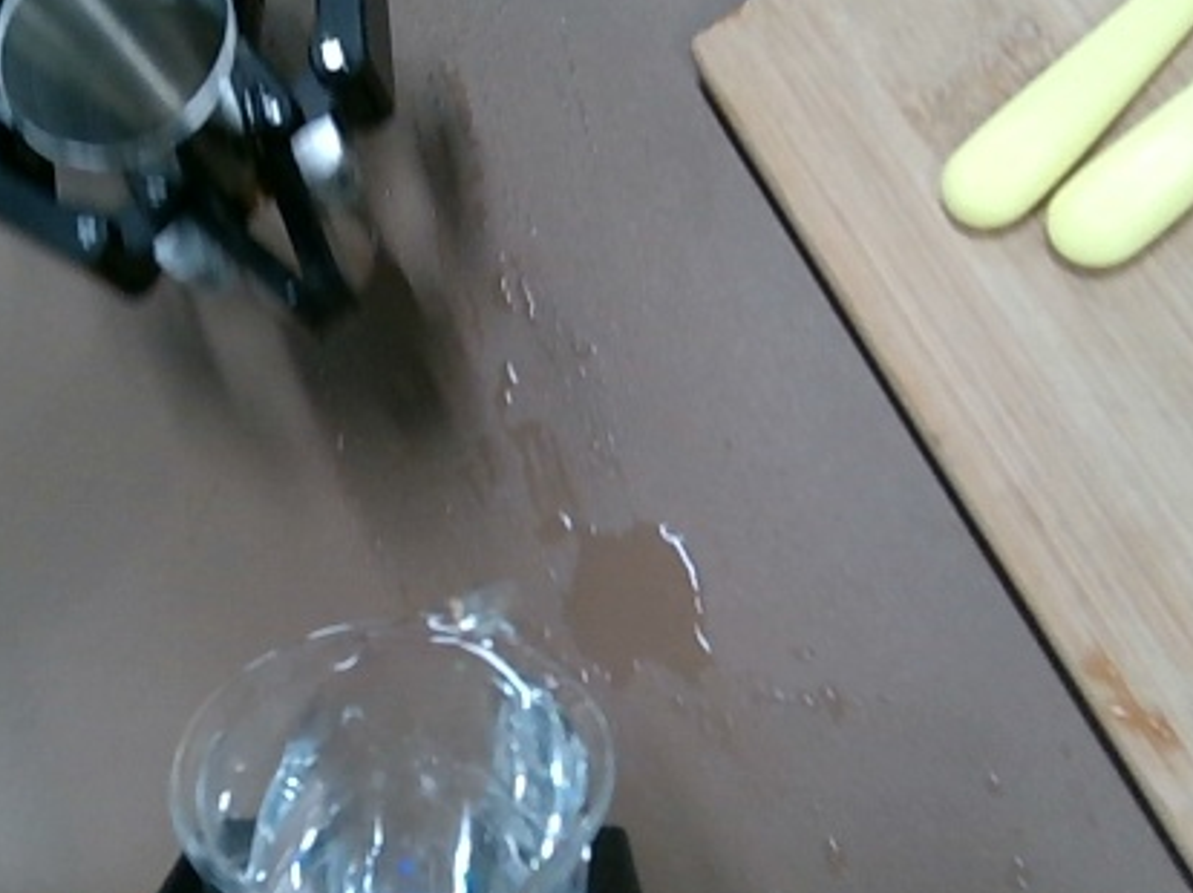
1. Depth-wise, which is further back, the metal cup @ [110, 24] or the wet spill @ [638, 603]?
The wet spill
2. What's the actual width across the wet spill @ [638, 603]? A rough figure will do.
0.04 metres
